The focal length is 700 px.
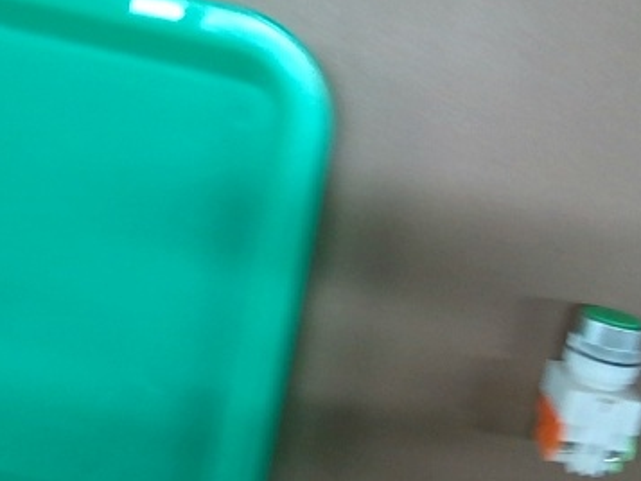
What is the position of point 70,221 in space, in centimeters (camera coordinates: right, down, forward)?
(-10.3, -0.7, 29.8)

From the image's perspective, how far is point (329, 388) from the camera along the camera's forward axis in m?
0.302

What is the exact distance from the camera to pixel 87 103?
289 millimetres

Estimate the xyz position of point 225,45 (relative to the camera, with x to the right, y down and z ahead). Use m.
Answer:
(-0.033, -0.068, 0.253)

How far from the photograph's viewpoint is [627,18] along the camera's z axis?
264 millimetres

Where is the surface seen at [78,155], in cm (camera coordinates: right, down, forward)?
(-9.8, -3.4, 29.3)

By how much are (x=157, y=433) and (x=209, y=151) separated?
0.128 metres

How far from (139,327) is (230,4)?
0.138 meters

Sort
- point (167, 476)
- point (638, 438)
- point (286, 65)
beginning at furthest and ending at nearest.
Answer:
point (167, 476), point (638, 438), point (286, 65)

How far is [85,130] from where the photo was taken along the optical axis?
11.45 inches

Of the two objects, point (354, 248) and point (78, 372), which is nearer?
point (354, 248)

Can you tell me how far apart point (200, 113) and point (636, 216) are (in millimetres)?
181

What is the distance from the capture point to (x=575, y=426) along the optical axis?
0.258 m

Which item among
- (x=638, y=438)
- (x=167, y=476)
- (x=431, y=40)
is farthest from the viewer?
(x=167, y=476)

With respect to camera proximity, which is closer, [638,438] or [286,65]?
[286,65]

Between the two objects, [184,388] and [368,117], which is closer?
[368,117]

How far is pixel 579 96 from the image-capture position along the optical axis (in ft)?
0.887

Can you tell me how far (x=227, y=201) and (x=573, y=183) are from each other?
141 millimetres

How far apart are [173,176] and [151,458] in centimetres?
12.9

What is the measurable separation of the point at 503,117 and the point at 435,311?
3.30 inches

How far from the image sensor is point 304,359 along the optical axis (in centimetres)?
30.0

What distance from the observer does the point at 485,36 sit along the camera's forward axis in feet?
0.885

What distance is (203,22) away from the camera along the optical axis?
0.251m
